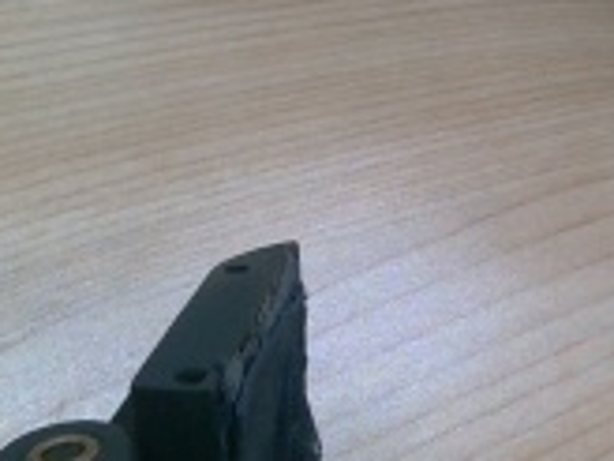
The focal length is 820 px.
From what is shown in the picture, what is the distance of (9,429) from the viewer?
13.3 cm

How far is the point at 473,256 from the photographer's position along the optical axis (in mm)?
165

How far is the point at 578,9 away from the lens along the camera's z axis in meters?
0.205

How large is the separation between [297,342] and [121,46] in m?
0.093

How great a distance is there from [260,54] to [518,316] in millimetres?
77

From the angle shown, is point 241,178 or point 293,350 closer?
point 293,350

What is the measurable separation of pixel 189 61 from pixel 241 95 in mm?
12

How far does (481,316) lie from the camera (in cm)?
15.9

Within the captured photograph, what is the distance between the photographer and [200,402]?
2.84 inches

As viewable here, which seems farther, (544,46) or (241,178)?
(544,46)

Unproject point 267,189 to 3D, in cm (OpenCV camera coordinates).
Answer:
(-0.7, -0.8, 16.2)

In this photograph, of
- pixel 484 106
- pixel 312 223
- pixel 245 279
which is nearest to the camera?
pixel 245 279

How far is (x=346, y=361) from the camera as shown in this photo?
0.490 feet

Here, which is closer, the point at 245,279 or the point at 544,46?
the point at 245,279

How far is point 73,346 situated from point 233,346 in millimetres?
70

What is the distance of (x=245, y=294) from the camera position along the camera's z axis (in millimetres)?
91

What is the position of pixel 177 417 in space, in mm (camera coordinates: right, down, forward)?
(-11, 17, 73)

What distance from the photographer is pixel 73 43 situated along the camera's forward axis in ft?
0.551

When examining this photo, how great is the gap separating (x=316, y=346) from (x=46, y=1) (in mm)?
86

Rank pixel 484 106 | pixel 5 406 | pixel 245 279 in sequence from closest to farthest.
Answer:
pixel 245 279 < pixel 5 406 < pixel 484 106

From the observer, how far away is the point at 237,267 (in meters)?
0.100

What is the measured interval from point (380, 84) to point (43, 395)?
3.68 inches

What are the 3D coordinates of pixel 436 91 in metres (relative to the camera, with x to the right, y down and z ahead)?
(0.029, -0.031, 0.183)
